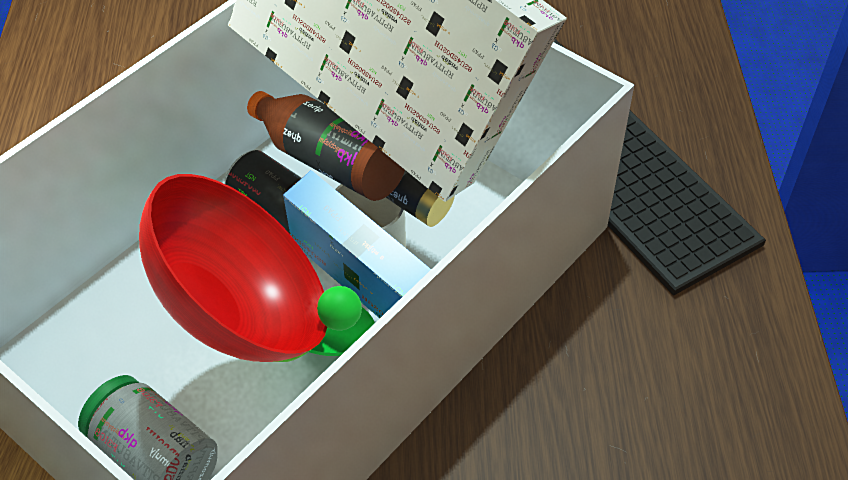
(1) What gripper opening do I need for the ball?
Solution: 1.5 inches
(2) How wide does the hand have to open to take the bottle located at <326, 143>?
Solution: 2.4 inches
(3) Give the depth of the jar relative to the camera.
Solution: 39.5 inches
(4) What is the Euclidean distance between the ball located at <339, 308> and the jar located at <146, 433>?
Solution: 8.5 inches
